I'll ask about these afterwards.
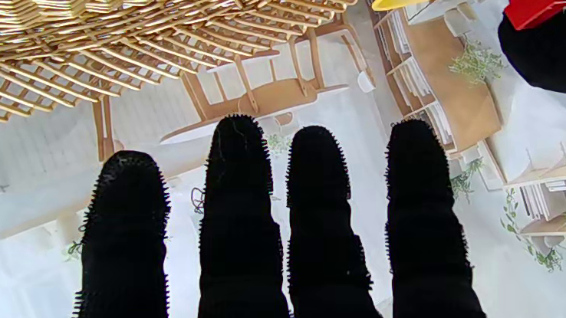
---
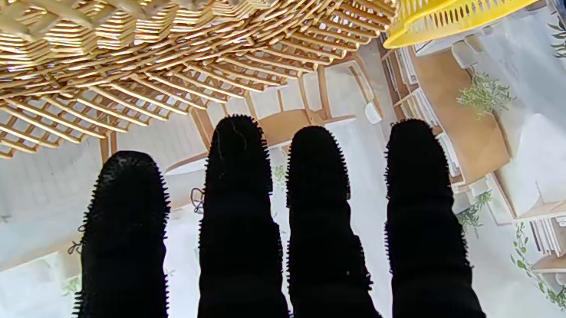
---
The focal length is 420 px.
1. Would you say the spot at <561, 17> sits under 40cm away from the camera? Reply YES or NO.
NO
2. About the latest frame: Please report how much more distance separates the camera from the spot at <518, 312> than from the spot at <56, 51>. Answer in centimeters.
65.2cm
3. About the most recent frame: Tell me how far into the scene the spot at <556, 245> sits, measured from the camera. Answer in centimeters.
101.1cm
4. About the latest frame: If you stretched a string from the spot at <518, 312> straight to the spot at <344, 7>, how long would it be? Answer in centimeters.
96.2cm
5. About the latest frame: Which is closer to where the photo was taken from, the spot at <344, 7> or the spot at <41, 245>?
the spot at <344, 7>
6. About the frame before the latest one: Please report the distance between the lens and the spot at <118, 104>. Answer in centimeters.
67.2cm
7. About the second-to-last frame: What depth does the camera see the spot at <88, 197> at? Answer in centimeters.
63.5cm
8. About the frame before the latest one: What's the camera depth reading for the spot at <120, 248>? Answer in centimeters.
9.8cm
